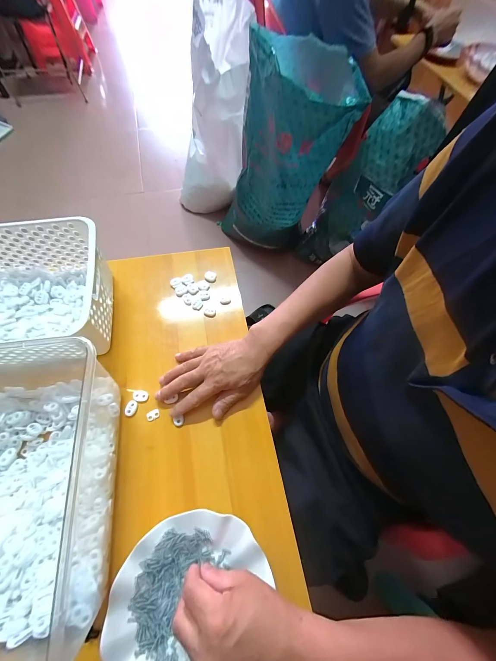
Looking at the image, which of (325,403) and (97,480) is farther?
(325,403)

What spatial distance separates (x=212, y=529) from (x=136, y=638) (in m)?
0.122

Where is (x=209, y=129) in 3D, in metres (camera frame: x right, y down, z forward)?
(-0.137, -0.715, 0.887)

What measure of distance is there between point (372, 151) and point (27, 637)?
1.133 m

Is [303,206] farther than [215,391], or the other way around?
[303,206]

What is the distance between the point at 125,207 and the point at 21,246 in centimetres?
116.3

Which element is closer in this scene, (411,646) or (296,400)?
(411,646)

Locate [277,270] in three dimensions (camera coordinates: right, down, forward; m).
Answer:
(0.148, -0.297, 1.229)

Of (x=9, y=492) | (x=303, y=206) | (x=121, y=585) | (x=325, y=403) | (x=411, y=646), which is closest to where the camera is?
(x=411, y=646)

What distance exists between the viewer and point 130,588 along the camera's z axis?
284 millimetres

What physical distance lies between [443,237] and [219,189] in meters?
1.076

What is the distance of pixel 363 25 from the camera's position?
2.270ft

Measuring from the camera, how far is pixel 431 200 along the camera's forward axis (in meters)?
0.235

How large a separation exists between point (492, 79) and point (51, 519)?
1087 mm

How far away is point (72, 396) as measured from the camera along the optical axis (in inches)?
13.74

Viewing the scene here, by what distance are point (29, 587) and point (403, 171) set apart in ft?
3.596

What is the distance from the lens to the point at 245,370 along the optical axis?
0.365 metres

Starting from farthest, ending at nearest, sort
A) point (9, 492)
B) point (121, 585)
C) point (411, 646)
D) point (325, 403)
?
point (325, 403) → point (9, 492) → point (121, 585) → point (411, 646)

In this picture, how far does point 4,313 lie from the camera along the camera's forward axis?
397mm

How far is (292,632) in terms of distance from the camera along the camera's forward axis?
0.228m

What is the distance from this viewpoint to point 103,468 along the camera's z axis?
12.14 inches

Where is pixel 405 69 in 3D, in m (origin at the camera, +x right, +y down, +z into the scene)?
(0.516, -0.858, 0.817)

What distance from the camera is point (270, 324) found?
0.387m
